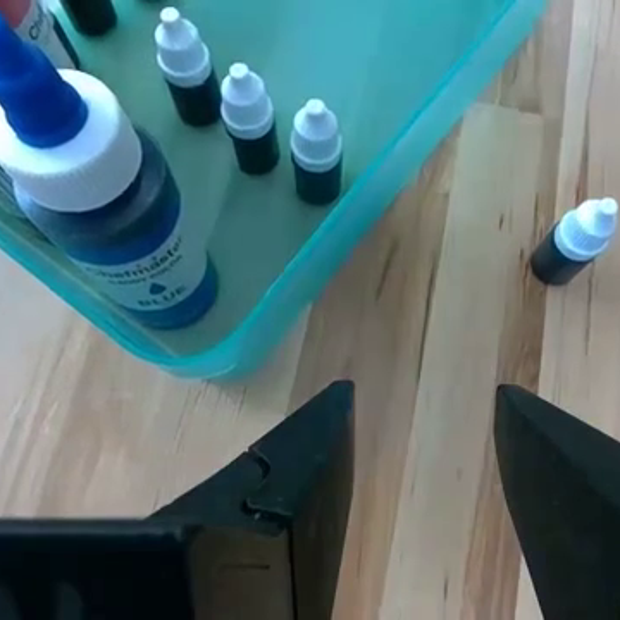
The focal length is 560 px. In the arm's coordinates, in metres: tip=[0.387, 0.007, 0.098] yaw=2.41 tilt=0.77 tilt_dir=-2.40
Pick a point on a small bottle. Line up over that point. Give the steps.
Small bottle: pixel (574, 243)
Spot straight below the gripper: (390, 477)
Error right in the picture ~ 0.060 m
Error up in the picture ~ 0.074 m
Picture right, in the arm's axes = (cos(yaw), sin(yaw)) = (cos(2.41), sin(2.41)) = (-0.744, 0.668)
Picture up, in the arm's axes = (-sin(yaw), cos(yaw)) = (-0.668, -0.744)
Move = error right * picture right + error up * picture up = 0.060 * (-0.744, 0.668) + 0.074 * (-0.668, -0.744) = (-0.094, -0.015) m
Target = tip + move = (0.387, 0.007) + (-0.094, -0.015) = (0.293, -0.008) m
Distance to move = sqrt((-0.094)**2 + (-0.015)**2) = 0.095 m
Lined up before moving (within 0.02 m)? 0.095 >= 0.02, so no
